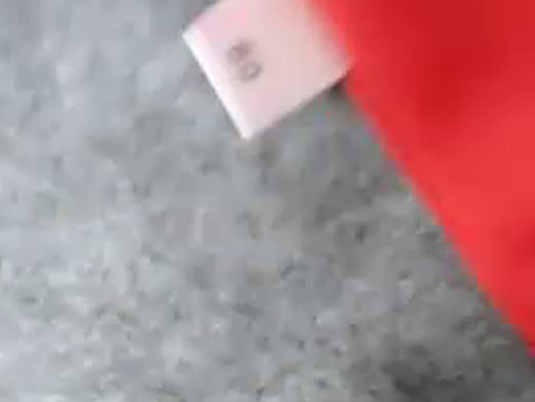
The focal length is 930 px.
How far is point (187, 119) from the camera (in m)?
0.130
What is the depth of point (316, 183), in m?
0.135
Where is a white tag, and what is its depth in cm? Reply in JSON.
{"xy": [265, 52], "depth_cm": 12.3}
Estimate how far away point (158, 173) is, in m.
0.134
